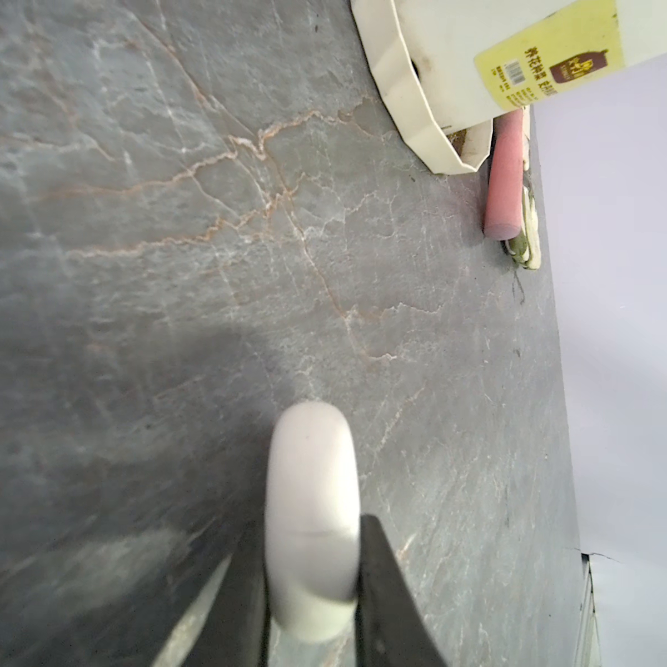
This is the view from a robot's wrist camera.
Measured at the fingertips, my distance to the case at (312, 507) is 25 millimeters.
